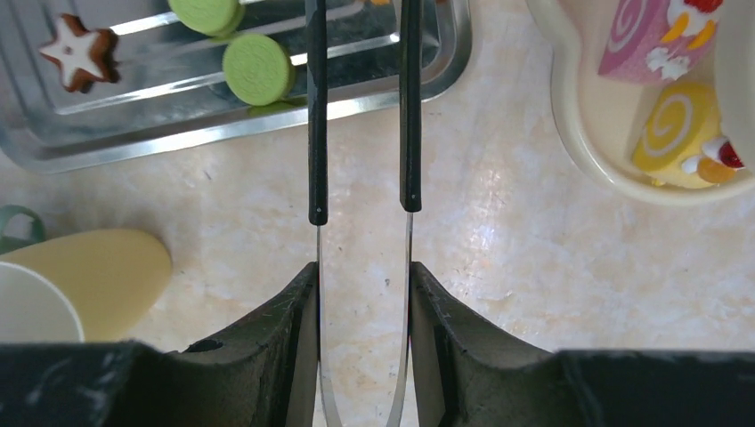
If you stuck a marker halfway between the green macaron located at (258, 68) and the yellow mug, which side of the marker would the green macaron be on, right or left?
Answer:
Right
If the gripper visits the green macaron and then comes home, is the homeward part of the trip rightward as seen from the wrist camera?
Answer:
Yes
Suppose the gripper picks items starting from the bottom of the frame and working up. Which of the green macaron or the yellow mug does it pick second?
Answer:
The green macaron
